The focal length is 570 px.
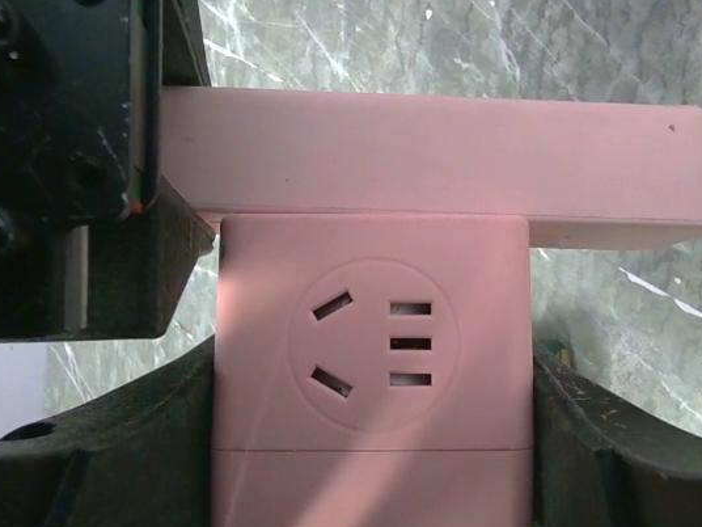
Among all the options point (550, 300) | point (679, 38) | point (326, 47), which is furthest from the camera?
point (326, 47)

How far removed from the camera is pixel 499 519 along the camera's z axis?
10.0 cm

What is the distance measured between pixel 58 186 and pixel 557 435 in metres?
0.080

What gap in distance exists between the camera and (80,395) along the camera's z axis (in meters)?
0.636

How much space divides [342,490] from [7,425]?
71.4 cm

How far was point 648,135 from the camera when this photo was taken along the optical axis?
11.0 cm

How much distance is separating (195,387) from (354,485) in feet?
0.108

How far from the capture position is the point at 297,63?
349mm

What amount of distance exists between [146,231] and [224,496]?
5.2 centimetres

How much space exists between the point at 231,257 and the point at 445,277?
4.1 centimetres

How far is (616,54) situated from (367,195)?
18.3 centimetres

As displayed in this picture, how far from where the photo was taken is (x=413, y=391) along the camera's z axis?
0.338 ft

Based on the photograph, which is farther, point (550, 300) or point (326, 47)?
point (326, 47)

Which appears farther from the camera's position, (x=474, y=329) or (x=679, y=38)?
(x=679, y=38)

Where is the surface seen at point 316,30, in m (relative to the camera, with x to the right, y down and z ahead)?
(-0.020, -0.137, 0.335)

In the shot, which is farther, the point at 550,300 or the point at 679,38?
the point at 550,300

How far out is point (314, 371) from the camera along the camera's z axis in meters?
0.106

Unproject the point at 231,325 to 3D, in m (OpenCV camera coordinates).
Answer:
(-0.022, 0.012, 0.107)

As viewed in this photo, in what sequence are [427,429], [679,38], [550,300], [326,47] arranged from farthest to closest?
[326,47]
[550,300]
[679,38]
[427,429]

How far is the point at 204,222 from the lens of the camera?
0.121 meters

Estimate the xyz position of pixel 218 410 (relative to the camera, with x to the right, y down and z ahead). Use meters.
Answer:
(-0.024, 0.027, 0.107)

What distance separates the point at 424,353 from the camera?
0.104 metres

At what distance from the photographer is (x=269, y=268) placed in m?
0.108
